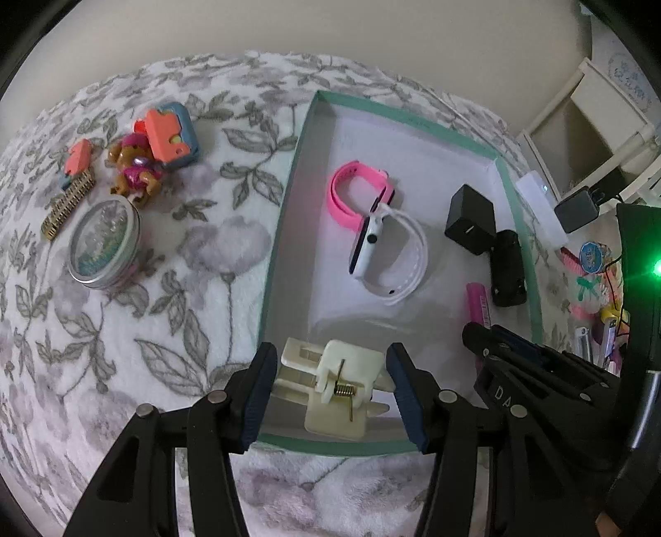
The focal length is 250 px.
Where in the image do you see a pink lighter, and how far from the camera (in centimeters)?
(479,302), 17.7 centimeters

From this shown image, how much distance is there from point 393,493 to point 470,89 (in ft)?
1.92

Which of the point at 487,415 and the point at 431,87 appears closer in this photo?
the point at 487,415

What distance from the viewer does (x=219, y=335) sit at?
0.491ft

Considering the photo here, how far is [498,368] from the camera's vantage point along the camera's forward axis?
9.1cm

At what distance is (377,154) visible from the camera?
0.715 ft

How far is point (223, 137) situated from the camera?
196 millimetres

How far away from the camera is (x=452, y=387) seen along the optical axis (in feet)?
0.54

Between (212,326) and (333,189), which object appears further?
(333,189)

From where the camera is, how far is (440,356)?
17.0 cm

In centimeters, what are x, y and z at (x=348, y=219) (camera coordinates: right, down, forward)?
(1.3, -4.5, 17.3)

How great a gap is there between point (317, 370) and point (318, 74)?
352mm

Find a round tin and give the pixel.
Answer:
(103, 244)

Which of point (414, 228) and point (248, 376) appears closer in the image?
point (248, 376)

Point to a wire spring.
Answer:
(345, 391)

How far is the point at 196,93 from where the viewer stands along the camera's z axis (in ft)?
0.70

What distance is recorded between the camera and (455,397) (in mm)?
72

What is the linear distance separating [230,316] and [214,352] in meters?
0.03

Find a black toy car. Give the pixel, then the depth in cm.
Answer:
(508,269), 18.3 cm

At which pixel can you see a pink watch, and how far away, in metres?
(351,198), 0.195 metres

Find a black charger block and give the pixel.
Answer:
(471, 219)

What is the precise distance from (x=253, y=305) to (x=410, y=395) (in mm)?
113

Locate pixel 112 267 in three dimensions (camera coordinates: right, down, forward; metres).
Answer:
(-0.137, -0.010, 0.117)
